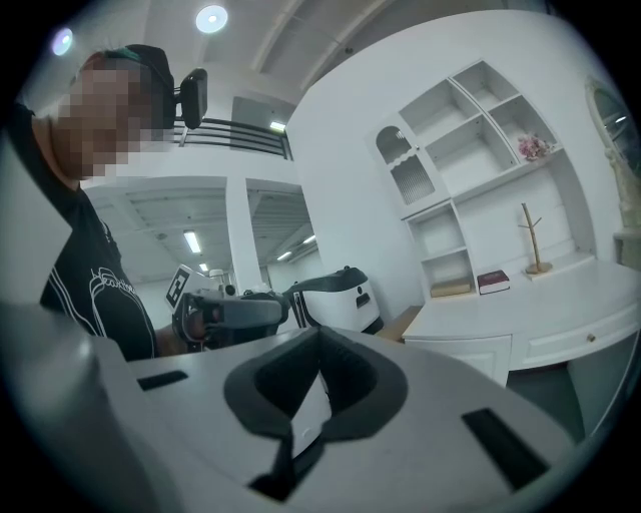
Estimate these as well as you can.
**What's the range from the camera to the point at [262, 232]? Reply in plain English.**
Roughly 3.80 metres from the viewpoint.

**Depth reading at the point at [243, 333]? Reply in plain English.**
It's about 0.15 metres away.

**Tell me the distance from the viewpoint to the point at [402, 251]. Reply in plain English.**
About 1.05 metres.

**I want to know how far the point at [282, 234] is from the camera. Reply in plain English.**
The depth is 4.32 metres.

**Please report the distance between the lens and the point at [289, 227]. Reply in plain English.**
The point at [289, 227] sits about 3.95 metres away.

**Who's closer to the camera, the point at [307, 235] or the point at [355, 171]? Reply in plain English.**
The point at [355, 171].

**Measure the straight-line distance from the point at [243, 333] to the point at [307, 235]. Reply in plain English.**
Best guess: 4.15 metres.

